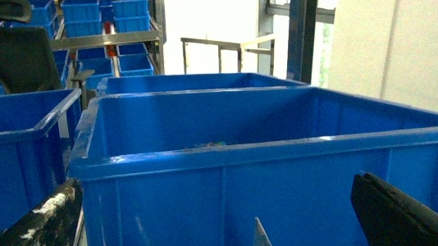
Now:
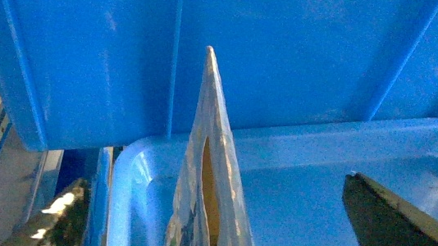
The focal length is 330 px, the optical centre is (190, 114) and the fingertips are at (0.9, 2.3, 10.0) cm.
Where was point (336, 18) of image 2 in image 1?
[324, 181]
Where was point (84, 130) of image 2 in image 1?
out of view
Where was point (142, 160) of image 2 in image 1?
out of view
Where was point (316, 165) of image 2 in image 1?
out of view
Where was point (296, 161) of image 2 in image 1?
out of view
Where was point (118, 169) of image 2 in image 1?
out of view
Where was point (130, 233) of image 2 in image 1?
out of view
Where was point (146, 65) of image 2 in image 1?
[202, 233]
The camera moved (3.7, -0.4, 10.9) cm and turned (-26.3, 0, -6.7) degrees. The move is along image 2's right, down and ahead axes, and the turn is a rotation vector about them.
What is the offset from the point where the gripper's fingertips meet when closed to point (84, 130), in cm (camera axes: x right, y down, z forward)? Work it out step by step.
In image 1: out of view, so can't triangulate
Depth: about 25.2 cm
Right of the camera = (x - centre x) * depth / focal length = (84 - 190) * 25.2 / 330 = -8.1 cm
Down from the camera = (y - centre y) * depth / focal length = (130 - 114) * 25.2 / 330 = 1.2 cm
From the fingertips = (right, down, depth) - fingertips = (-8.1, 1.2, 25.2) - (0.9, 2.3, 10.0) = (-9.0, -1.1, 15.2) cm
Would closing now pinch that exact spot? no
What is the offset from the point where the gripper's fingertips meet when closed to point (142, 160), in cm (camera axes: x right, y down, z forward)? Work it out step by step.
In image 1: out of view, so can't triangulate
Depth: about 26.1 cm
Right of the camera = (x - centre x) * depth / focal length = (142 - 190) * 26.1 / 330 = -3.8 cm
Down from the camera = (y - centre y) * depth / focal length = (160 - 114) * 26.1 / 330 = 3.6 cm
From the fingertips = (right, down, depth) - fingertips = (-3.8, 3.6, 26.1) - (0.9, 2.3, 10.0) = (-4.7, 1.3, 16.1) cm
Would closing now pinch that exact spot? no
